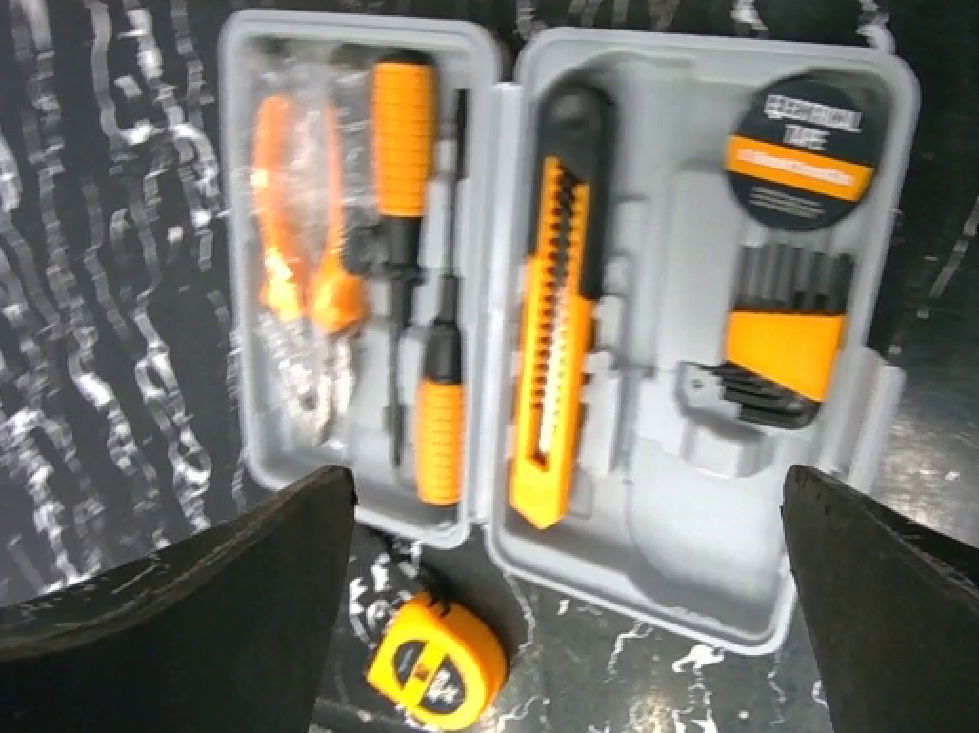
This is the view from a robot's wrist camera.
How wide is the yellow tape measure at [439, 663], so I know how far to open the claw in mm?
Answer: 58
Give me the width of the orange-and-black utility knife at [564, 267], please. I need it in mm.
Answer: 24
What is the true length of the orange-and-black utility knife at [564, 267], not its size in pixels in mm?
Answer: 160
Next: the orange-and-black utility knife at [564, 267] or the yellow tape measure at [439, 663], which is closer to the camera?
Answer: orange-and-black utility knife
